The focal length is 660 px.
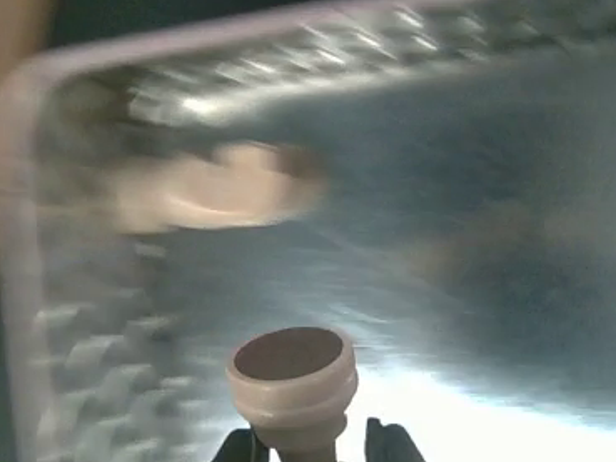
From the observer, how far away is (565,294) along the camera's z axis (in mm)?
129

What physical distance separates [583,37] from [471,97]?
0.023 meters

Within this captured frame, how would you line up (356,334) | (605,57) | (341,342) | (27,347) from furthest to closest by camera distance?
(27,347)
(356,334)
(605,57)
(341,342)

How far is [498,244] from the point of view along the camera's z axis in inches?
5.20

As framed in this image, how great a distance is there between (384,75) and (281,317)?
0.188 feet

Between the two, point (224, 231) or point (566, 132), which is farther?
point (224, 231)

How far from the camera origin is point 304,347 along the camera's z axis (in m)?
0.082

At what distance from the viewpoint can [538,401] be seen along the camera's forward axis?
13.3cm

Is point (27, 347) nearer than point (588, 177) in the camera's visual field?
No

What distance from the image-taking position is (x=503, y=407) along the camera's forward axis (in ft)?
0.442

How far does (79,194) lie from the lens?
117 mm

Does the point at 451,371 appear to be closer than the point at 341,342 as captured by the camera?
No

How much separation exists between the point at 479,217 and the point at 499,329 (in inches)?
0.91

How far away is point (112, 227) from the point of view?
0.418 feet

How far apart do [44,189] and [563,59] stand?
0.098 meters

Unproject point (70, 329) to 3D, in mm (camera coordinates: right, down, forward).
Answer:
(-42, 17, 114)

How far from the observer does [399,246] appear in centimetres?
13.8

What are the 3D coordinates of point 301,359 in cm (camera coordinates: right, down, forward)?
(-0.1, 1.6, 8.0)

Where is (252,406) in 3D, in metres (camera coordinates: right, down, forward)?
(-0.006, 0.021, 0.076)

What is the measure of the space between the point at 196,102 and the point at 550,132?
73 mm

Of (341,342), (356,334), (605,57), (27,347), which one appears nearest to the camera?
(341,342)

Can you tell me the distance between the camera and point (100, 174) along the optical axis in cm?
12.2
